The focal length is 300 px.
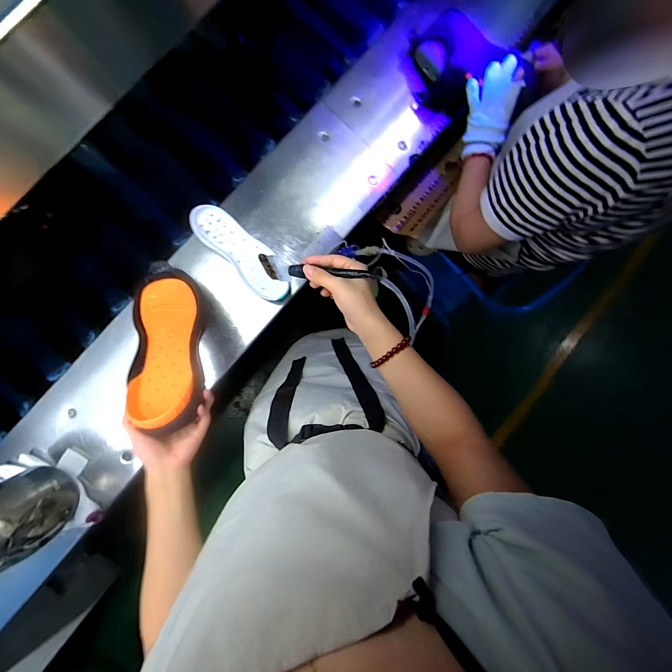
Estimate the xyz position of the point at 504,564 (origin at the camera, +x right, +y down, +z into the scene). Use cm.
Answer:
(8.9, 12.2, 16.1)

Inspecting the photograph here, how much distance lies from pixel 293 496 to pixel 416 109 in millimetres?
779

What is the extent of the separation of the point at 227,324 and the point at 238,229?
0.194 metres

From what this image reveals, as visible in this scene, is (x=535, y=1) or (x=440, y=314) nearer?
(x=535, y=1)

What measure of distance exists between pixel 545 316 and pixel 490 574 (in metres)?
1.523

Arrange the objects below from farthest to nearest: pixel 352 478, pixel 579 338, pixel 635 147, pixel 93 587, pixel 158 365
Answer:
1. pixel 579 338
2. pixel 93 587
3. pixel 158 365
4. pixel 635 147
5. pixel 352 478

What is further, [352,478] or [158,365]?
[158,365]

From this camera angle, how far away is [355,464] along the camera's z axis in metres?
0.254

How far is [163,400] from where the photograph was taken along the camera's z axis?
435mm

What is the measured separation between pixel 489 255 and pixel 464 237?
0.135 metres

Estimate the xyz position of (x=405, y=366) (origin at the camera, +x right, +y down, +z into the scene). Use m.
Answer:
(0.082, 0.036, 0.354)

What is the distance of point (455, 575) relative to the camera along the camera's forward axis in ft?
0.528

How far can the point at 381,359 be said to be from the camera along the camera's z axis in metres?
0.365

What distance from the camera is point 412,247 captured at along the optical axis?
1.168 metres

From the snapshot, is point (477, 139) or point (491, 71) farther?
point (477, 139)

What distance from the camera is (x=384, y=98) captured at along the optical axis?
64.1 cm

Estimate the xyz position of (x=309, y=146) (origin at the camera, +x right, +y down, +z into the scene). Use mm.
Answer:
(-55, -399, 633)

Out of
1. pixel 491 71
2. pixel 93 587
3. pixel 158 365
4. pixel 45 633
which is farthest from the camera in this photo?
pixel 93 587

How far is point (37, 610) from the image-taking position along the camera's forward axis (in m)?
0.842

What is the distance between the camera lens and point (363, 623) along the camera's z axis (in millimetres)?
153

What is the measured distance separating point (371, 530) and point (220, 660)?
0.333ft

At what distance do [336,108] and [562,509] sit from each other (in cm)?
76.6

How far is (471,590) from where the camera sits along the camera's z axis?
15.3 centimetres
